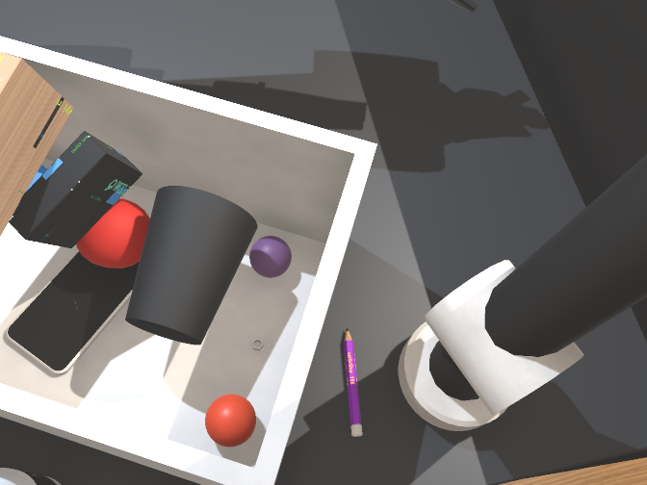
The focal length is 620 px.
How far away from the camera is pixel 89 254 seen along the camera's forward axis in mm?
529

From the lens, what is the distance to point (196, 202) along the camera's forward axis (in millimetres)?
483

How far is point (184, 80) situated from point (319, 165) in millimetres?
275

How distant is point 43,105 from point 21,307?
21.3 centimetres

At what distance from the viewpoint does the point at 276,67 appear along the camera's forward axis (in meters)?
0.70

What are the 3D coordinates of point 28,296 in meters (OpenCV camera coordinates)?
(-0.275, 0.051, 0.565)

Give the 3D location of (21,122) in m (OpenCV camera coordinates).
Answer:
(-0.213, -0.085, 0.428)

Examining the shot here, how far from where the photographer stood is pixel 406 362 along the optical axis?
0.54 metres

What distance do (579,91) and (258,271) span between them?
409 millimetres

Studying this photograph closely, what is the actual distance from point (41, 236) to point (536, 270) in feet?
1.16

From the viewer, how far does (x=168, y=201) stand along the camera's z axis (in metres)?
0.49

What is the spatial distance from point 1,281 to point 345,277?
0.33 metres

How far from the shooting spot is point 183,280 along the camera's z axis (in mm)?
470

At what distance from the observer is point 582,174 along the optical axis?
0.71 m

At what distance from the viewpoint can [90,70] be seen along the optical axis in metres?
0.47

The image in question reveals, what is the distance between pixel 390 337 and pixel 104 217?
0.28m

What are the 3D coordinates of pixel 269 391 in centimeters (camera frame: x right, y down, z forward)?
(-4.9, 13.3, 55.0)

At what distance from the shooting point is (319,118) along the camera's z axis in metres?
0.68
